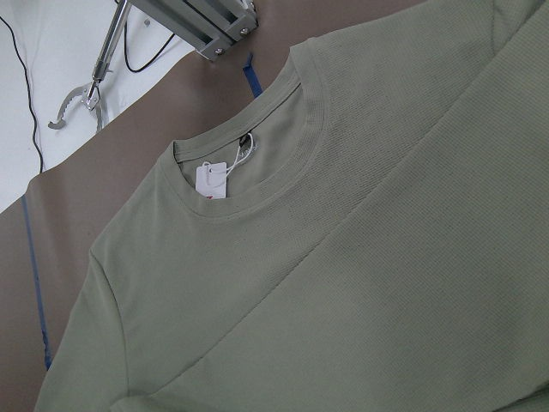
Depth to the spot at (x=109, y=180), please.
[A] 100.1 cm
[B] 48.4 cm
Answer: [B]
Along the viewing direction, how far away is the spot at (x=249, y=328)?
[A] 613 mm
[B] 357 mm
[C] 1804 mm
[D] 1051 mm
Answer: [B]
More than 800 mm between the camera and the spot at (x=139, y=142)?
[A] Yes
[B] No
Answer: [B]
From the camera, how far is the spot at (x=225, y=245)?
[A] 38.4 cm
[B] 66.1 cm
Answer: [A]
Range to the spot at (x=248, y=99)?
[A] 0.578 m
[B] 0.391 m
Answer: [B]
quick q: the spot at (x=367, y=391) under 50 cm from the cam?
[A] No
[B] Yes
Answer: [B]
